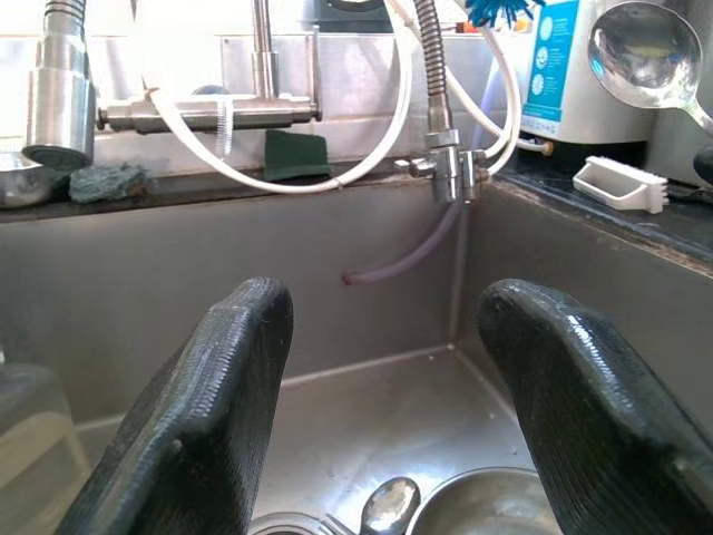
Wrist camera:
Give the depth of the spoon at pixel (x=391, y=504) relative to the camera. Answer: The spoon at pixel (x=391, y=504) sits 359 mm from the camera.
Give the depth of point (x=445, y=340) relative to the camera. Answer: Point (x=445, y=340) sits 546 mm from the camera.
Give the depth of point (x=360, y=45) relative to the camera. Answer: Point (x=360, y=45) sits 440 mm from the camera.
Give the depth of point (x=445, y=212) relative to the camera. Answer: Point (x=445, y=212) sits 470 mm from the camera.
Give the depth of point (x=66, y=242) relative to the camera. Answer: Point (x=66, y=242) sits 371 mm from the camera.
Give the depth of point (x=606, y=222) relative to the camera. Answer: Point (x=606, y=222) sits 319 mm from the camera.
